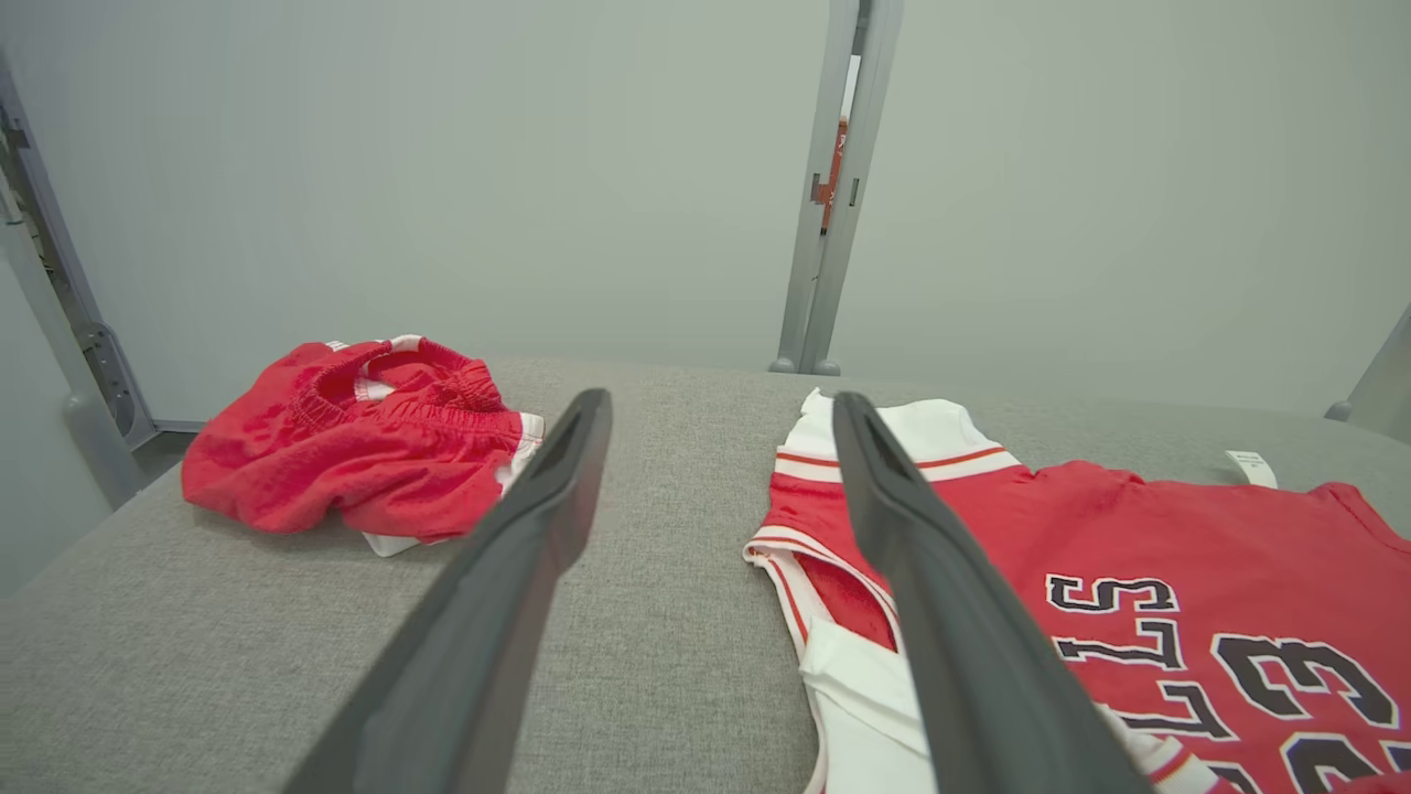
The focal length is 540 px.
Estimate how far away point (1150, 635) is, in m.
0.24
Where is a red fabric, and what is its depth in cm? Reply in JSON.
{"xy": [305, 450], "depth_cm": 25.3}
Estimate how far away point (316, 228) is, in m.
0.67
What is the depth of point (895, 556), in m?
0.08
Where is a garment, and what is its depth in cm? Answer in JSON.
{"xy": [1217, 593], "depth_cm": 26.7}
